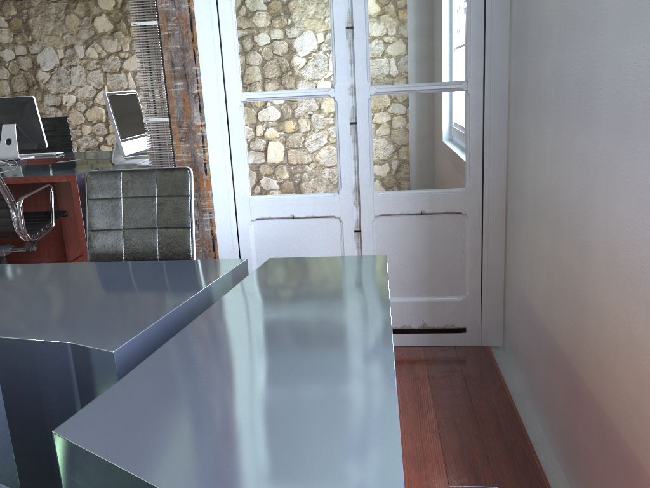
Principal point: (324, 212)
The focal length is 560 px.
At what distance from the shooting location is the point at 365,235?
2494mm

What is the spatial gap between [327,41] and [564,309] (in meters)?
1.38

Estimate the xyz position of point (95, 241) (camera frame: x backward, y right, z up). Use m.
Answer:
(-2.20, -0.90, -0.11)

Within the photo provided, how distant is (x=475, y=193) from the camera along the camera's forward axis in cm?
241

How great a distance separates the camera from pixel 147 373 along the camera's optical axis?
1130mm

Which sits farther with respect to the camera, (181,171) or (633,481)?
(181,171)

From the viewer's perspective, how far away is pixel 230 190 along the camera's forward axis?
98.3 inches

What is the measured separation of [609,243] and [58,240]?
12.6ft

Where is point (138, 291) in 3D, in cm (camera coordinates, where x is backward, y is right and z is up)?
(-159, -53, -23)

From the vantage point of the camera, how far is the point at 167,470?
0.84 metres

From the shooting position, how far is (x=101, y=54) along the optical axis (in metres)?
5.37

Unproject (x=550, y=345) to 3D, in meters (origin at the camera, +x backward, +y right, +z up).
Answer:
(-1.85, 0.74, -0.44)

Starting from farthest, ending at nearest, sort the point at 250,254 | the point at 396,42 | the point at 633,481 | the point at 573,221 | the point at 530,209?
the point at 250,254 > the point at 396,42 > the point at 530,209 > the point at 573,221 > the point at 633,481

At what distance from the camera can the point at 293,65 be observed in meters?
2.36

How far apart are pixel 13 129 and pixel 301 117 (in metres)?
3.07

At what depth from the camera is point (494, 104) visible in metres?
2.32

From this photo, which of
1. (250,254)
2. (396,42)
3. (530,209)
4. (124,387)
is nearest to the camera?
(124,387)

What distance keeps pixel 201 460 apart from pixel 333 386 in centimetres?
28

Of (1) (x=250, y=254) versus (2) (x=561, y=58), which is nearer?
(2) (x=561, y=58)

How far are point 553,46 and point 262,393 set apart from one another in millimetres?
1361

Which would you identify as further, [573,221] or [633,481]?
[573,221]

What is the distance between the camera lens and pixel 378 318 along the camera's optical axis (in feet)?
4.37

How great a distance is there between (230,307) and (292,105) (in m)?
1.19
